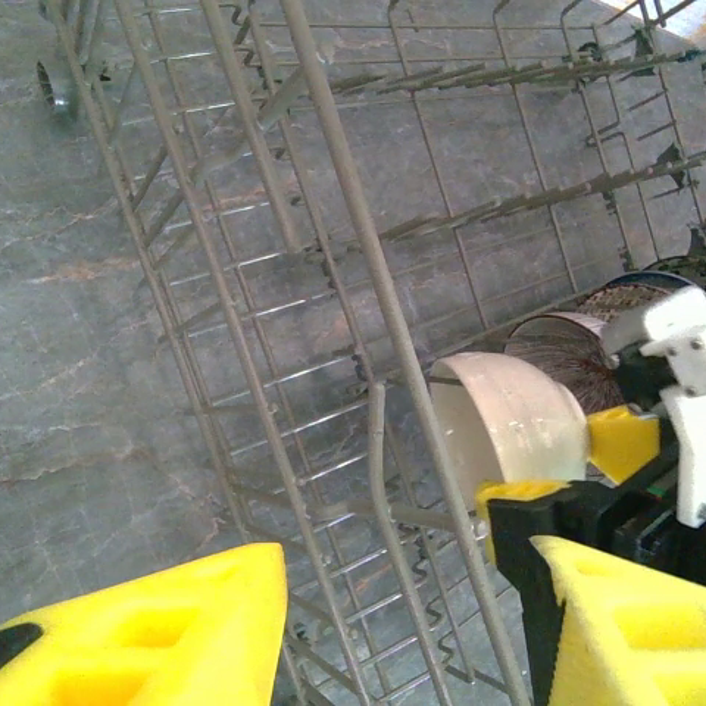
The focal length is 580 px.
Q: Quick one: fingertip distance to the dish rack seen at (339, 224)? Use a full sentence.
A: The separation between the fingertips and the dish rack measures 13.6 in.
